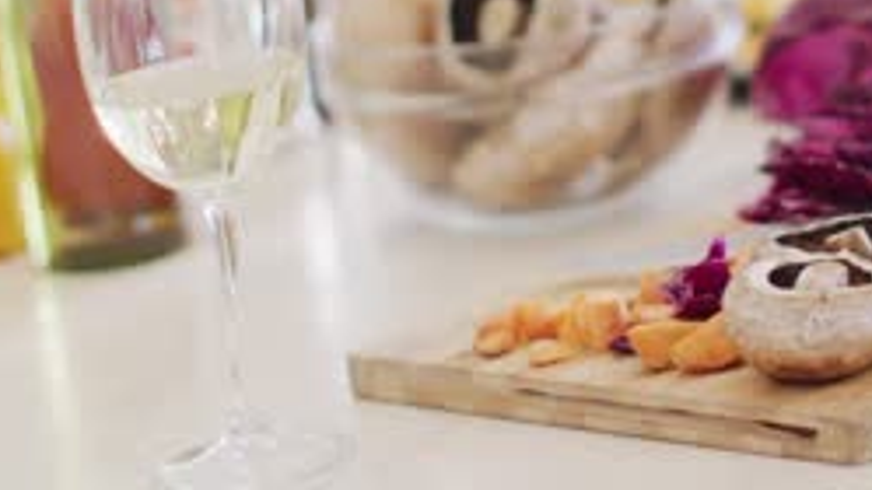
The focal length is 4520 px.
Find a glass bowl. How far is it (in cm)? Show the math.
Position in the image: (544, 113)
Endpoints: (358, 138), (730, 61)
Apparent span = √((730 − 358)² + (138 − 61)²) = 380 px
Real span ≈ 17.6 cm
Distance = focal length × real span ÷ apparent span = 4520 × 17.6 ÷ 380 = 209.3 cm
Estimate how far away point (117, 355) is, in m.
1.992
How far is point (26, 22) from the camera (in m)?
2.138
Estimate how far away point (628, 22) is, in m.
2.101
